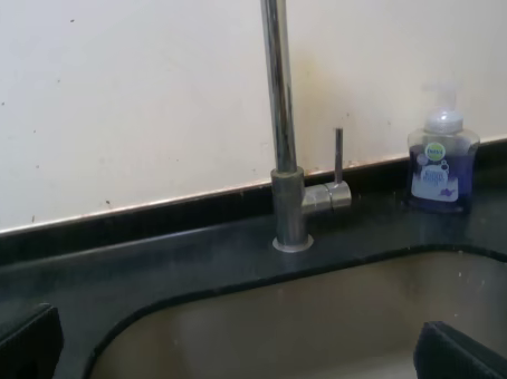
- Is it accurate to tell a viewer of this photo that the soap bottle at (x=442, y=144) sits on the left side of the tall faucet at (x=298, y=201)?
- No
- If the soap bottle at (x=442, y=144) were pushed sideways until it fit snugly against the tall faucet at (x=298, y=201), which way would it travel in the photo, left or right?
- Left
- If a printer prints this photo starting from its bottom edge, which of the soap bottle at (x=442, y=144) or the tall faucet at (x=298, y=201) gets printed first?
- The tall faucet
